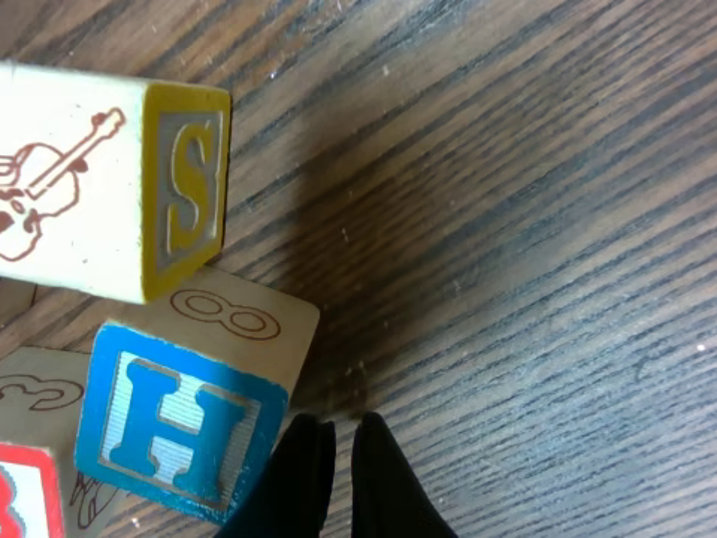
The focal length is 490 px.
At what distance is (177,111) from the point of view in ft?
0.215

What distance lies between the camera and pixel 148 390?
0.071 meters

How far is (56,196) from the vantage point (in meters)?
0.062

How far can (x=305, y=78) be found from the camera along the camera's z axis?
84 mm

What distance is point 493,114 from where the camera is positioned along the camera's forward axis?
8.4 cm

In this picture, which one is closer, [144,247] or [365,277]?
[144,247]

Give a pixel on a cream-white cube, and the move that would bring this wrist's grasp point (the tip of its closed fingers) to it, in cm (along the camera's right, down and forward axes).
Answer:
[41,187], offset (-3.5, -4.5, -3.3)

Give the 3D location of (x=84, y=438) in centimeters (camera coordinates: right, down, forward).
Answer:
(-4.4, 2.7, 7.5)

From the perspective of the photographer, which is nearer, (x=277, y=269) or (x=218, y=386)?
(x=218, y=386)

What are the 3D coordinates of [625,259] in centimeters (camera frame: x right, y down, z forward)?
(4.7, -0.2, 9.0)

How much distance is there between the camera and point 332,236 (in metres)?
0.092

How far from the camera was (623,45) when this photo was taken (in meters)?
0.079

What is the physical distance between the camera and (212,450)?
7.3cm

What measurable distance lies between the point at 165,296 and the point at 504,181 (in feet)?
0.202

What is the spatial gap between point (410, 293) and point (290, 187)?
0.100ft

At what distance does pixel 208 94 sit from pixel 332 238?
33mm

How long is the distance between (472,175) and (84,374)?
8.7cm

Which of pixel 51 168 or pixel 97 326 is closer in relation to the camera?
pixel 51 168
